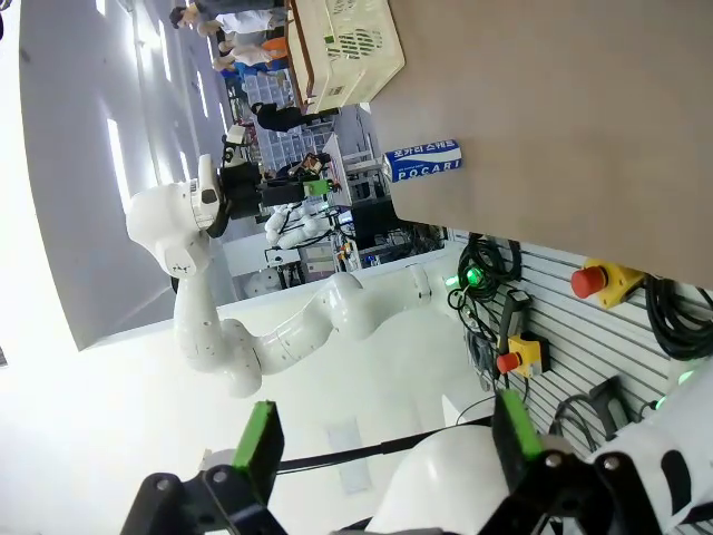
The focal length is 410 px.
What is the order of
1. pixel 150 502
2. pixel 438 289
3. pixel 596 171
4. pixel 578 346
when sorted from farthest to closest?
1. pixel 438 289
2. pixel 578 346
3. pixel 596 171
4. pixel 150 502

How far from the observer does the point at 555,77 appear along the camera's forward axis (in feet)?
1.152

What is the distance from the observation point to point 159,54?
4.163 metres

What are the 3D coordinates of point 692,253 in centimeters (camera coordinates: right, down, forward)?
(27.7, -2.1, 23.7)

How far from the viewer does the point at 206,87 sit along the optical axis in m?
5.523

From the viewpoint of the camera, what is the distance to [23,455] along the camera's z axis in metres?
2.032

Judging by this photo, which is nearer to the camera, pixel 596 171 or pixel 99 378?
pixel 596 171

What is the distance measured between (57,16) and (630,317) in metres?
3.686

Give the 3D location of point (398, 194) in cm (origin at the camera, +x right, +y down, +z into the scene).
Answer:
(15.6, -25.3, 118.1)

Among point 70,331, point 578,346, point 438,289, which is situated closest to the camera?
point 578,346

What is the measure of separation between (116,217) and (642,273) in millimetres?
3191

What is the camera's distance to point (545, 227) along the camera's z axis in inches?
18.45

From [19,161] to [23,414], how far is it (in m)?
1.619

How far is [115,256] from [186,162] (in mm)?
2293

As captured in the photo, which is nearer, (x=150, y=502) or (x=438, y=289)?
(x=150, y=502)

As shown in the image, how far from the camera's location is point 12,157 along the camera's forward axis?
5.463 feet

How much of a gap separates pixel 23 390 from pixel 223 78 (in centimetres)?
521.7

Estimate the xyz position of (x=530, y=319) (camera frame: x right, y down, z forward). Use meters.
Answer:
(0.383, 0.082, 0.776)

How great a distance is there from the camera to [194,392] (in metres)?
2.055

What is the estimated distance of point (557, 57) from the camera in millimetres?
335

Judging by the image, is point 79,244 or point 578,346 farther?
point 79,244

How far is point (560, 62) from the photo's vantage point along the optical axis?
33.4cm

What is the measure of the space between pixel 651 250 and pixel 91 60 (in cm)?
377.1
